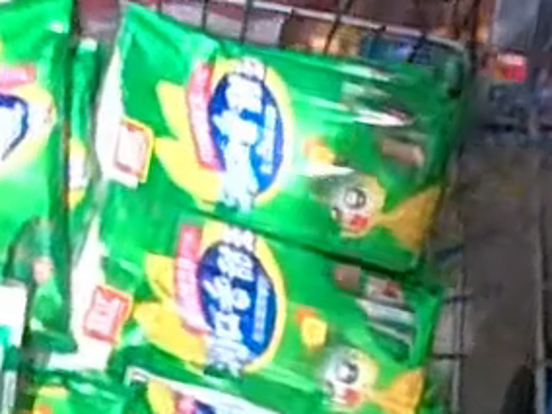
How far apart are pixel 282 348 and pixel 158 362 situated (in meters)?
0.066

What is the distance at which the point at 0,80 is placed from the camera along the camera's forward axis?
64.7 centimetres

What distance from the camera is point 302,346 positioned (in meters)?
0.641

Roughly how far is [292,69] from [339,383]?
0.585 feet

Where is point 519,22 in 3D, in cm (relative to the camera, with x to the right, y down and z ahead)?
(10.6, -8.1, 54.9)

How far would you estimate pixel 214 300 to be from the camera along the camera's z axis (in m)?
0.643

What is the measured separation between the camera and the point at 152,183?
2.232ft

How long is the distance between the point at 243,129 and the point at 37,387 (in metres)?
0.179

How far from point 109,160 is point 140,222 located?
55 millimetres

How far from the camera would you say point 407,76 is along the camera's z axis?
691 mm

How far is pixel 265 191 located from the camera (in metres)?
0.665

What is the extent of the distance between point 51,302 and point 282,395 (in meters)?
0.132

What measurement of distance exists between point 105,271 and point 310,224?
0.113 metres

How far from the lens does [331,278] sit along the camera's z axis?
66.7cm

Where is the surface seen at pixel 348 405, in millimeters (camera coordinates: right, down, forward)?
(38, 103, 635)

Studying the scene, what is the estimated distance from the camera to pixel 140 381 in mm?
646

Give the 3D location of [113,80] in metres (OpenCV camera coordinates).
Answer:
(-0.094, -0.073, 0.701)

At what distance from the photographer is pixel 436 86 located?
693mm
